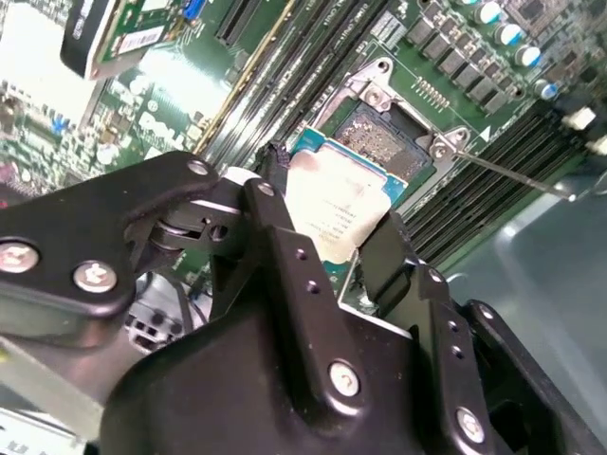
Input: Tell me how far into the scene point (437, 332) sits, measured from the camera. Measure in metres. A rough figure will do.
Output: It's 0.09 m away.
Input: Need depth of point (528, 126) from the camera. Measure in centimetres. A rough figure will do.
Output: It's 19 cm away.
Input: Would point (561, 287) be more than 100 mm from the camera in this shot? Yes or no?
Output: yes
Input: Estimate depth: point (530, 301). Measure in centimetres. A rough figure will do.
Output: 19 cm.
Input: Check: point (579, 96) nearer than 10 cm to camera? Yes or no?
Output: no
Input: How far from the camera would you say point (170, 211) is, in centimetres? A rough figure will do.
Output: Estimated at 10 cm.
